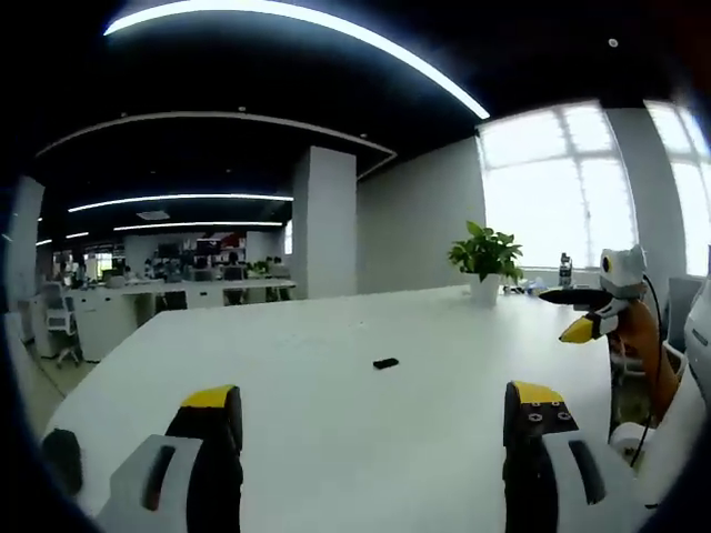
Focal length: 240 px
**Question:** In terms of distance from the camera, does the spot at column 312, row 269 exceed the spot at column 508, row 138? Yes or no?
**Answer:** Yes.

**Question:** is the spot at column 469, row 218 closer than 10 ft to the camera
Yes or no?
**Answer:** Yes.

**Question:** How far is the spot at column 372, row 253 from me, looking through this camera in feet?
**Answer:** Approximately 13.4 ft.

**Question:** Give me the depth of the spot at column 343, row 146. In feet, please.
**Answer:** Approximately 10.4 ft.

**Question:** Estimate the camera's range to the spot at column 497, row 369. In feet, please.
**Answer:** Approximately 1.1 ft.

